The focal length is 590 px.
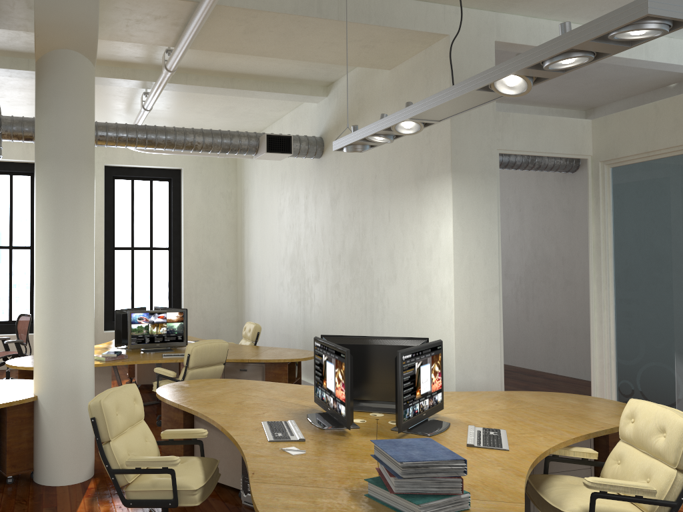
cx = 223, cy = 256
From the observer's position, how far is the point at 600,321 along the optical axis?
6.23 m

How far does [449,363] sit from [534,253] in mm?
6112

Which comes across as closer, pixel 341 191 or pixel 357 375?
pixel 357 375

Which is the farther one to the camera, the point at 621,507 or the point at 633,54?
the point at 633,54

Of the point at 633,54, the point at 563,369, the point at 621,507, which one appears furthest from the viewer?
the point at 563,369

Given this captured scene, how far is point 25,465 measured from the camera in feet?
16.6

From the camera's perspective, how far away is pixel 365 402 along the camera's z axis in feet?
14.7

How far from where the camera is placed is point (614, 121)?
240 inches

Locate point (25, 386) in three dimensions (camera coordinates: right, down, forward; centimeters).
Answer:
(-183, 121, 549)

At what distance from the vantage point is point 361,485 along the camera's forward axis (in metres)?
2.89

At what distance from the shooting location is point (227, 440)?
188 inches

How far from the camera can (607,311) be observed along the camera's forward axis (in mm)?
6186

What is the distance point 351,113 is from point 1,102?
531 cm

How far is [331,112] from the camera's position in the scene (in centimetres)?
830

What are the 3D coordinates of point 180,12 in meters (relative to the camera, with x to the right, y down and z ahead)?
(-0.39, -2.20, 5.34)

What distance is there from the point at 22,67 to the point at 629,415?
22.9 ft

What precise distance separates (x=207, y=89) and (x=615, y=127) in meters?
4.79

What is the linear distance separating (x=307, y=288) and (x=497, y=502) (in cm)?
643

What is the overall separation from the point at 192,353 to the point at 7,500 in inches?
96.3

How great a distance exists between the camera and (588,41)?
283cm

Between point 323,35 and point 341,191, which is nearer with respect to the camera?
point 323,35

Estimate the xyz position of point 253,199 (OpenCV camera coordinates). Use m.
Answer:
(0.58, -1.09, 11.49)

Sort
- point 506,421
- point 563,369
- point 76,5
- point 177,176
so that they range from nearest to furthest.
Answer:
point 506,421 < point 76,5 < point 563,369 < point 177,176
